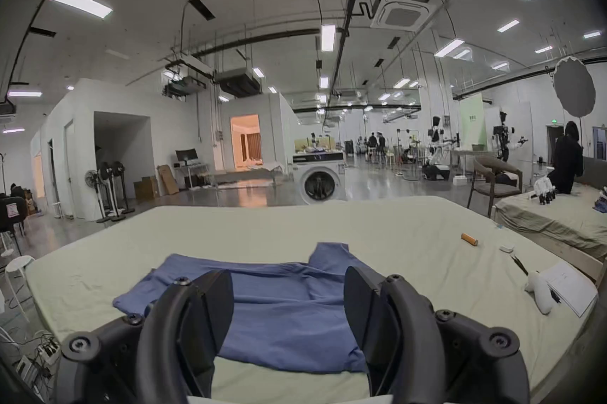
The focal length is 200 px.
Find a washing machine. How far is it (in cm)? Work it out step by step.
Position in the image: (317, 171)
Edges: (294, 179), (344, 175)
Size in the image = √((344 − 294)² + (179 − 175)²) = 50 px
Physical size ≈ 58.1 cm
Distance = focal length × physical size ÷ size in the image = 200 × 58.1 ÷ 50 = 232.4 cm
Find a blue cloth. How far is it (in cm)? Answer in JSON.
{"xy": [289, 322], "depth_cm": 34.1}
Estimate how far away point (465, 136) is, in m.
4.07
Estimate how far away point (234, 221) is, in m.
0.99
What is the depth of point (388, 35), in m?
5.99
